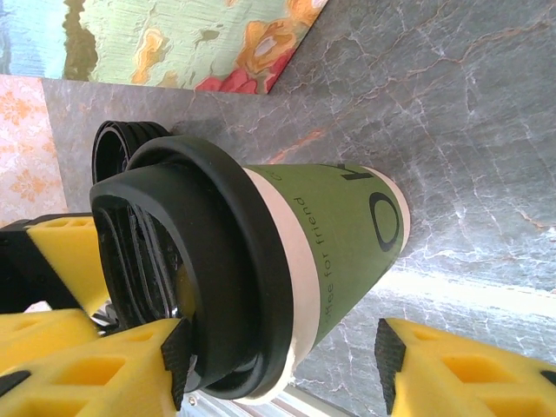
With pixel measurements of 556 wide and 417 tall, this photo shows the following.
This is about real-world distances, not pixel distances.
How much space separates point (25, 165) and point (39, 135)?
63 mm

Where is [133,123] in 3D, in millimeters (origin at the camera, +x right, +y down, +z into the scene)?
(-126, -70, 288)

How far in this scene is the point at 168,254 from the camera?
103 mm

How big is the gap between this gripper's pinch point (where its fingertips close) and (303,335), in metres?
0.007

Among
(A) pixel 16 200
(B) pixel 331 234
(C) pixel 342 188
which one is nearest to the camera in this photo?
(B) pixel 331 234

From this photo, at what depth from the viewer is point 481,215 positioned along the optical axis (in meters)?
0.155

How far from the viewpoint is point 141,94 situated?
0.348m

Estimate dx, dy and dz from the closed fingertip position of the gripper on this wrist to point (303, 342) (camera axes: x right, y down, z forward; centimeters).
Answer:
(0.6, 0.4, 0.5)

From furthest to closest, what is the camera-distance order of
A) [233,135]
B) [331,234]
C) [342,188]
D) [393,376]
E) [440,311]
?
[233,135], [440,311], [342,188], [331,234], [393,376]

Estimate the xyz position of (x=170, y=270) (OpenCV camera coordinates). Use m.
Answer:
(-0.034, 0.020, 0.104)

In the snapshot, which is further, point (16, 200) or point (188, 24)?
point (16, 200)

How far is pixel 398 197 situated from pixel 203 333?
123mm

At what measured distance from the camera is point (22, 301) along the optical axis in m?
0.177

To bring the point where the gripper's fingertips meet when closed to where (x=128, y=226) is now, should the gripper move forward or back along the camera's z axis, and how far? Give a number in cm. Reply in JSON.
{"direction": "forward", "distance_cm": 2.4}

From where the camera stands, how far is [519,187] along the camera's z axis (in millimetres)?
143

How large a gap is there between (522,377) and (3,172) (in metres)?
0.774

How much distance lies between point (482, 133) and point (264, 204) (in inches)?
4.49

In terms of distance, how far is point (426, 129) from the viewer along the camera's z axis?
0.164 meters

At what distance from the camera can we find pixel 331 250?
0.347 feet

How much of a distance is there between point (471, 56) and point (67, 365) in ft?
0.580

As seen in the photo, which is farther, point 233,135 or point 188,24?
point 233,135

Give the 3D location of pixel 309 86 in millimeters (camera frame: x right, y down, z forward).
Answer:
(17, -73, 206)

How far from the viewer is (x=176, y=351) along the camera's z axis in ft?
0.272

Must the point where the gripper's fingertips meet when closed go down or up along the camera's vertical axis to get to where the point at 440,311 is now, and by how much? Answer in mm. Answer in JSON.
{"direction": "down", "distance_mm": 20}

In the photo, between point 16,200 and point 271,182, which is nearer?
point 271,182

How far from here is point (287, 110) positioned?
221mm

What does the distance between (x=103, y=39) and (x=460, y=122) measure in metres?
0.158
